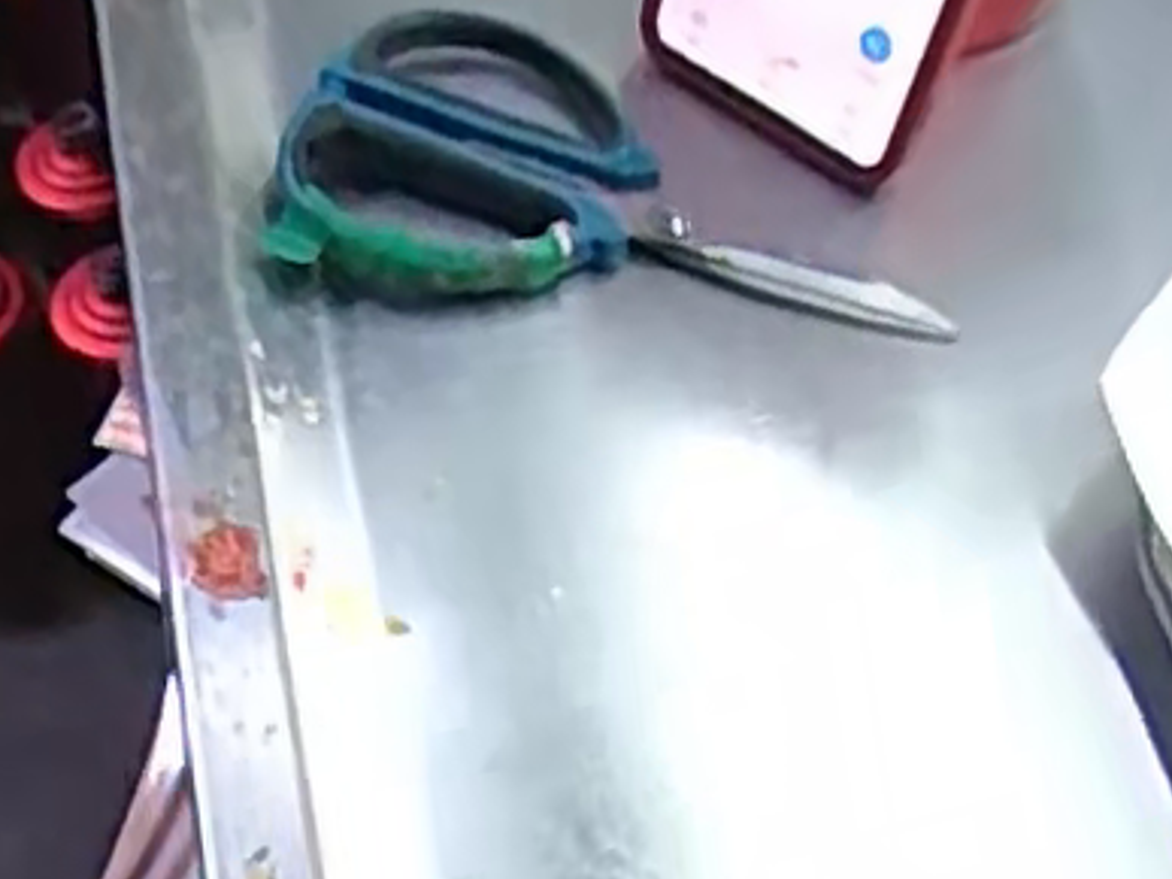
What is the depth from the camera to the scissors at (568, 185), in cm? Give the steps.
Edge pixels: (264, 264), (938, 312)
Physical size parallel to the image plane ≈ 16.6 cm
Size in the image = √((938 - 264)² + (312 - 264)²) = 676 px
Focal length ≈ 1860 px
Depth = focal length · physical size / size in the image = 1860 · 16.6 / 676 = 45.7 cm
